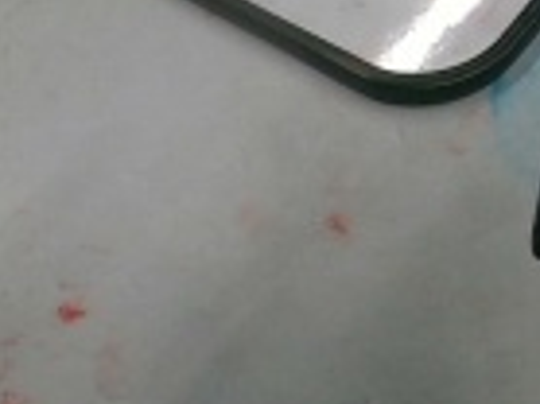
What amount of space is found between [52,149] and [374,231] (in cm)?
6.1

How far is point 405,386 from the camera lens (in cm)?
12.5

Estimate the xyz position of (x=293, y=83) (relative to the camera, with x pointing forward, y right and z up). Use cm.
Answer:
(15.3, 0.4, 2.1)

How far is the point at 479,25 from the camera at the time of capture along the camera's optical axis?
15.1 centimetres

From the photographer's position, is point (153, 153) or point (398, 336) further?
point (153, 153)

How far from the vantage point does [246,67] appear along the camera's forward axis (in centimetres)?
15.7

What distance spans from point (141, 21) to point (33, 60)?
0.076 ft

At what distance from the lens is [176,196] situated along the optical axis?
5.73 inches

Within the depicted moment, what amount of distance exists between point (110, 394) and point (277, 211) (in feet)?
0.13

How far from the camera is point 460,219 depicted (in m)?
0.14

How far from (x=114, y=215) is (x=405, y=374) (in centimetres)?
5.6

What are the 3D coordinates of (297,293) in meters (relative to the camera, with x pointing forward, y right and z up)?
(0.134, 0.004, -0.014)

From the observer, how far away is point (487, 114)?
14.5 centimetres

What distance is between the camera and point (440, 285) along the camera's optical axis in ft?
0.43

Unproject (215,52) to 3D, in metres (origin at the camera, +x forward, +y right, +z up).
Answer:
(0.160, -0.011, 0.028)

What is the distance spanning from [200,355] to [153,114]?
48mm

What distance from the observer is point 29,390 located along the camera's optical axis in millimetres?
132

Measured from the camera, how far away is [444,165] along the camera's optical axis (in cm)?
14.2

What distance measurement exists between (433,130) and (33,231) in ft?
0.23
